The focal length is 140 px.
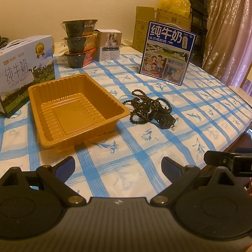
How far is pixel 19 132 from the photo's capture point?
32.4 cm

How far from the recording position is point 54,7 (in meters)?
0.796

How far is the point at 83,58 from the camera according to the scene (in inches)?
26.05

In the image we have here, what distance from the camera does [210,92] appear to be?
28.08 inches

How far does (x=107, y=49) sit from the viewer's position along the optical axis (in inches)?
29.45

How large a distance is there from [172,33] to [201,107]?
36.0 cm

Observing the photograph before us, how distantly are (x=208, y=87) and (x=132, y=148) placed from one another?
0.703 m

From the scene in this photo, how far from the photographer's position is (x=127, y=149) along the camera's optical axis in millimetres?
343

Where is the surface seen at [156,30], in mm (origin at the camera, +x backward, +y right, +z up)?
(-547, 145, 433)

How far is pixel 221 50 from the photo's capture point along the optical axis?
1.438m

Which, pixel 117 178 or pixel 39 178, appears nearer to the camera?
pixel 39 178

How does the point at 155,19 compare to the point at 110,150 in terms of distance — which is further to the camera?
the point at 155,19

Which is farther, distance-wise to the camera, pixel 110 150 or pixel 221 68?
pixel 221 68

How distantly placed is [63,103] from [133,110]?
0.231 metres

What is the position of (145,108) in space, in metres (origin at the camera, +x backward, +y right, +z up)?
(-0.450, 0.062, 0.056)

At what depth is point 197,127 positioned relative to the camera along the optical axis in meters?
0.450

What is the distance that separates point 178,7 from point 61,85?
1.452m

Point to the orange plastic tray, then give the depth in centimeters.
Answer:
(75, 108), 43.1 centimeters
